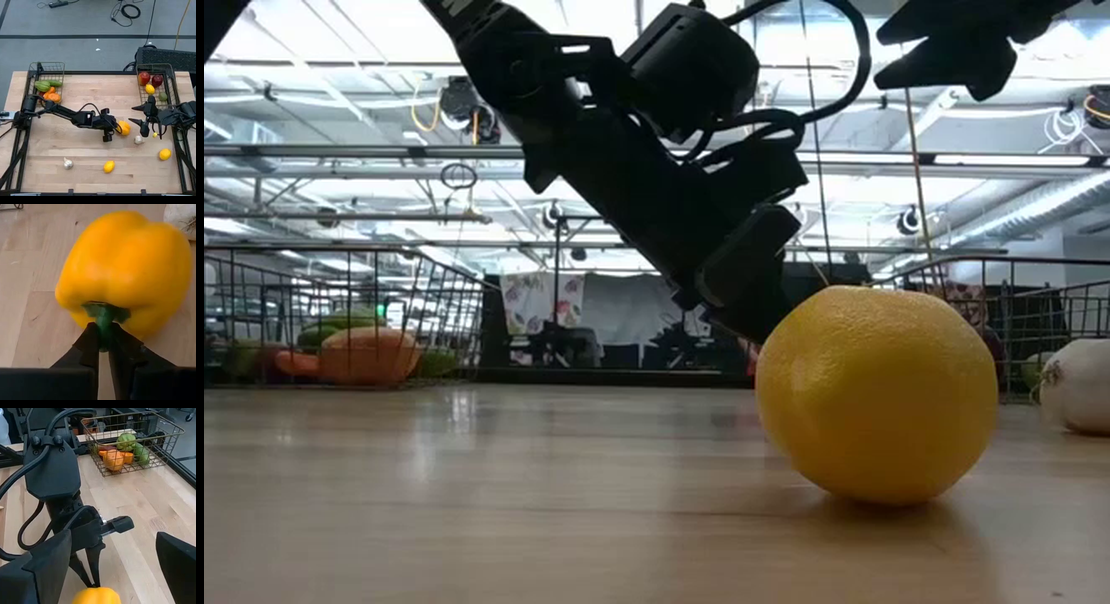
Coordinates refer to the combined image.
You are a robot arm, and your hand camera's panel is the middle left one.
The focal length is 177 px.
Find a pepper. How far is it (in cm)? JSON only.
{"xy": [129, 269], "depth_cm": 8.1}
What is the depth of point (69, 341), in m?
0.141
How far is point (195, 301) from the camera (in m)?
0.145
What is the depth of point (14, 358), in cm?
13.9
